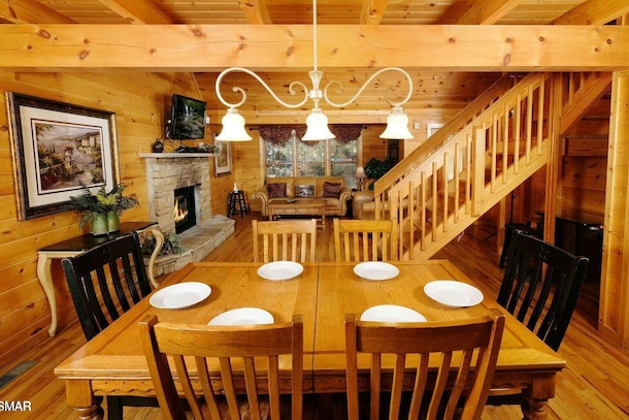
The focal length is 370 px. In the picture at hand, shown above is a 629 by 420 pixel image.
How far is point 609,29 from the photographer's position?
238 cm

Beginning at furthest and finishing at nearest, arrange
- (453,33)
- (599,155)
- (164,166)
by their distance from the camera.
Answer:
1. (164,166)
2. (599,155)
3. (453,33)

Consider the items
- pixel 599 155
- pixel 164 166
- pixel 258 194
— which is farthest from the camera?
pixel 258 194

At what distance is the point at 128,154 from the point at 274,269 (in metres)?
2.78

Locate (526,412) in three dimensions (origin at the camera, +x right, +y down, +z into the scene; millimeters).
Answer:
(725, 691, 1274)

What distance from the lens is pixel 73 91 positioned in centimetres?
310

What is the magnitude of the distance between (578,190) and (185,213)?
5.17 m

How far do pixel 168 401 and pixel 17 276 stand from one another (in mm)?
2288

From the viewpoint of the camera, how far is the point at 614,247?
8.78 ft

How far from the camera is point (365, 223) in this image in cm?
244

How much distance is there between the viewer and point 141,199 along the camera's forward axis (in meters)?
4.25

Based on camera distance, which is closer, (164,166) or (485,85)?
(164,166)

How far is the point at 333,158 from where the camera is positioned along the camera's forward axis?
9.06 metres

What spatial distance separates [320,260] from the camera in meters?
4.82

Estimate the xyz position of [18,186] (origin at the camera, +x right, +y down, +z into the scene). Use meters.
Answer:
(-2.04, -0.16, 2.55)

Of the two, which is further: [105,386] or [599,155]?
[599,155]

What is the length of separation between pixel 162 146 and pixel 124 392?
387cm

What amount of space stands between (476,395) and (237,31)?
7.57 ft

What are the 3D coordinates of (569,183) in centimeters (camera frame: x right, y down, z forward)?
(287, -30, 416)

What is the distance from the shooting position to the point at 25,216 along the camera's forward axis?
2.59 metres

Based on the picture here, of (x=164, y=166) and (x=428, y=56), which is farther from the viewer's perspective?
(x=164, y=166)

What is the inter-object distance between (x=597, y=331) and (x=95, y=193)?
426 centimetres

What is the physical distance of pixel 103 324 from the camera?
164 centimetres
